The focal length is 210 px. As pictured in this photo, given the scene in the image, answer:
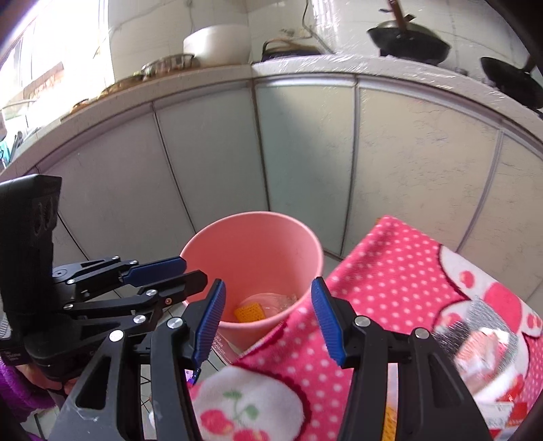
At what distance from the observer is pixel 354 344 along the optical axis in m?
0.067

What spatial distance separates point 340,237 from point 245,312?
0.456 meters

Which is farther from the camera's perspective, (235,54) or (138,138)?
(235,54)

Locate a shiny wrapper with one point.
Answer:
[481, 335]

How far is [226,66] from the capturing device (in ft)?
1.613

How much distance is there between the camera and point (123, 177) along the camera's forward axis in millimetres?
434

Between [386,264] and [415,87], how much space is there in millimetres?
411

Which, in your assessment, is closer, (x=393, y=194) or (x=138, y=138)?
(x=138, y=138)

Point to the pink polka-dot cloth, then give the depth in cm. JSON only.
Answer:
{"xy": [400, 271], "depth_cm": 23.9}

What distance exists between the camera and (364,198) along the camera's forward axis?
22.93 inches

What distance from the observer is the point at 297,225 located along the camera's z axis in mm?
341

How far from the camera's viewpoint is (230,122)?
618 mm

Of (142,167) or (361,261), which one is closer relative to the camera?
(361,261)

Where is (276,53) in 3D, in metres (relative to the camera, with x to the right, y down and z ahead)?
(0.024, -0.734, 0.633)

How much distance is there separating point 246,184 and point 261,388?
0.718 metres

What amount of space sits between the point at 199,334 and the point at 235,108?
70.3 centimetres

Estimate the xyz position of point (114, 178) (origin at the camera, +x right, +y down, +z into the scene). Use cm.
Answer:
(-39.9, -13.4, 41.7)

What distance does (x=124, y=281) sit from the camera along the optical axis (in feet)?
0.444

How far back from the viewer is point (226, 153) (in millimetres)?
660
